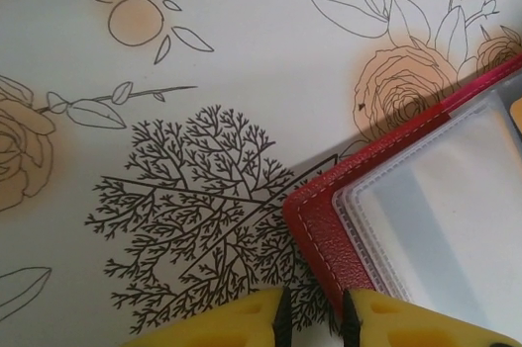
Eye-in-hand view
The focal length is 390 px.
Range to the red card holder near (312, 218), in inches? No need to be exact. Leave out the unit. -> 4
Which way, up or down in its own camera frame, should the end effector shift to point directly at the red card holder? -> up
